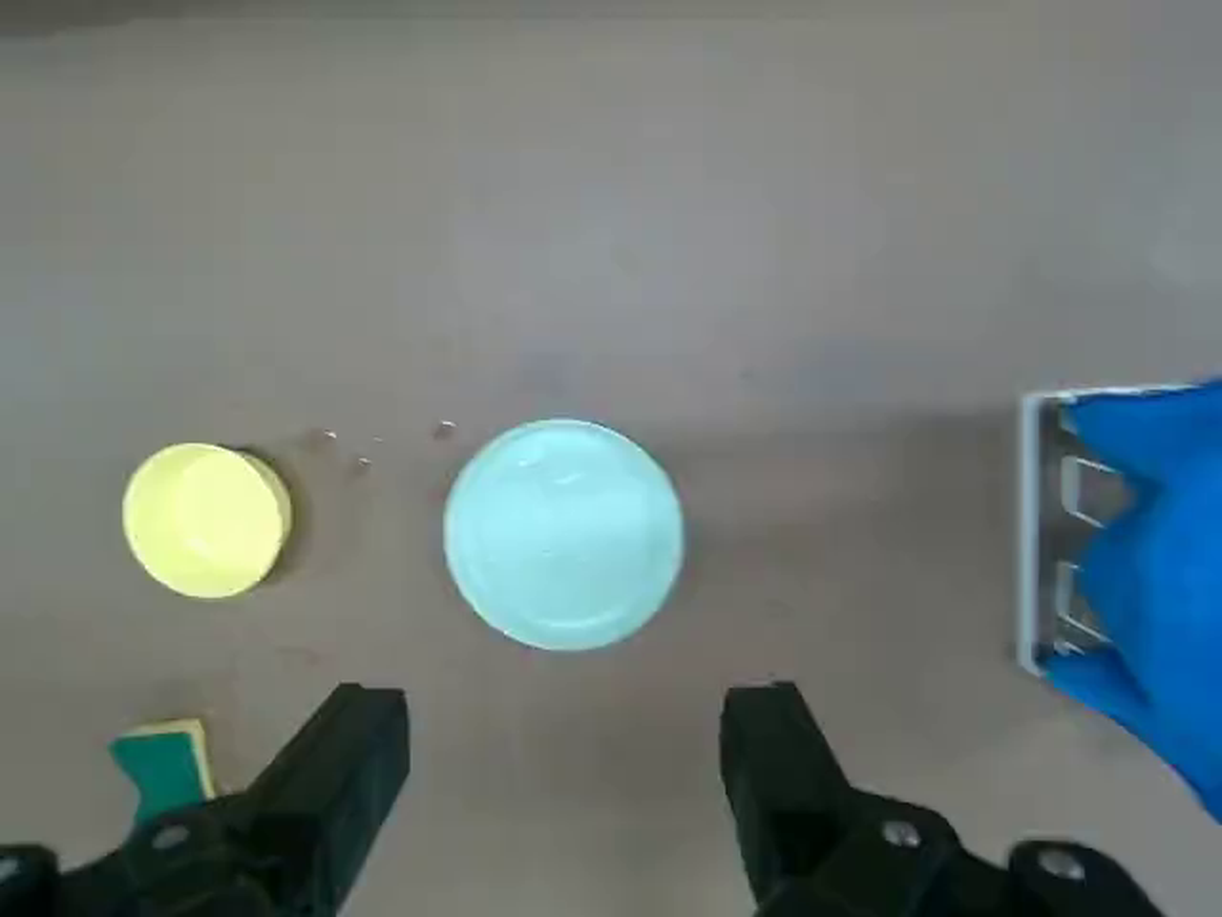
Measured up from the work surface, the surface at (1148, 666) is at 0.152 metres.
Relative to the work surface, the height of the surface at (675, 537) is 0.015 metres.
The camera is 0.575 metres above the work surface.
